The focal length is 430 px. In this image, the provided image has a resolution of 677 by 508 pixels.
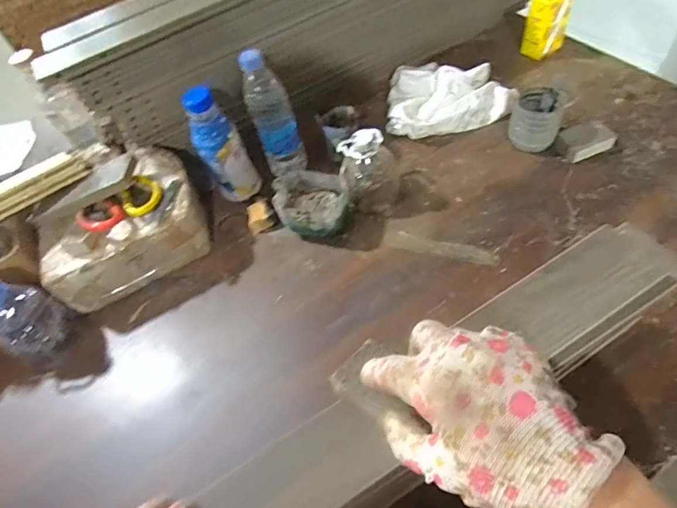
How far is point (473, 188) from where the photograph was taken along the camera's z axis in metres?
0.659

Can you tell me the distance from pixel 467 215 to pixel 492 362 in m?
0.441

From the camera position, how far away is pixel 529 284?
1.149 ft

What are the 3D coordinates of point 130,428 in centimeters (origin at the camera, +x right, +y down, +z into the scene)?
(-26.1, 22.0, 54.2)

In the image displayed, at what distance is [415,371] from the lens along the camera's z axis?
0.233 meters

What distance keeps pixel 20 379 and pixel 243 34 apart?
600 mm

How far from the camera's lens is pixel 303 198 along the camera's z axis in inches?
25.83

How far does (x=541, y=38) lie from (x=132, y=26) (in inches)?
26.65

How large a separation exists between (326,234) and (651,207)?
0.445 meters

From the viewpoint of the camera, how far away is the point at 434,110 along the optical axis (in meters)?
0.708

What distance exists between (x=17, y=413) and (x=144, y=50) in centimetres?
52.6

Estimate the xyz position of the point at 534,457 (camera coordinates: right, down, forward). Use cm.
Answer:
(9.0, 9.3, 19.7)

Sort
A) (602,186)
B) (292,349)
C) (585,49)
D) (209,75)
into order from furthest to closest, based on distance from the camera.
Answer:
1. (585,49)
2. (209,75)
3. (602,186)
4. (292,349)

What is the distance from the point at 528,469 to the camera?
196 millimetres

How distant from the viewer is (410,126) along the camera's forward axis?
0.715 metres

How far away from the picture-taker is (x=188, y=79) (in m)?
0.681

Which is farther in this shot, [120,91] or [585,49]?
[585,49]

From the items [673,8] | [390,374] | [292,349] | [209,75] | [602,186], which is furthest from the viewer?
[673,8]

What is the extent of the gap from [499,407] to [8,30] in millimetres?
1489

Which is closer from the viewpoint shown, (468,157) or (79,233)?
(79,233)

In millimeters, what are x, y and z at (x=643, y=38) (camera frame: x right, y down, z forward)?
(890, -629, 1258)

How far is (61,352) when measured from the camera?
608 mm

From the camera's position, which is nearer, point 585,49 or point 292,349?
point 292,349
